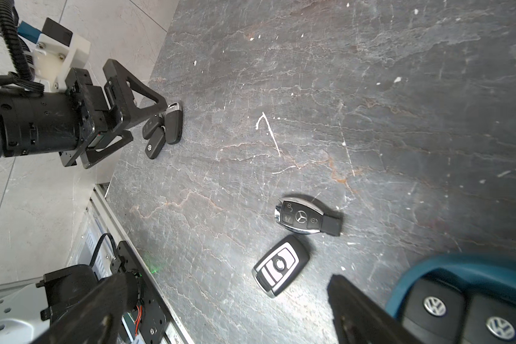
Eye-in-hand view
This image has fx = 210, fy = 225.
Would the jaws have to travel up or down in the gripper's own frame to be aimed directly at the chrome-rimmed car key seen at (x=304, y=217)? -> down
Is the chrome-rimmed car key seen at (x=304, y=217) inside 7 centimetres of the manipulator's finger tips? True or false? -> false
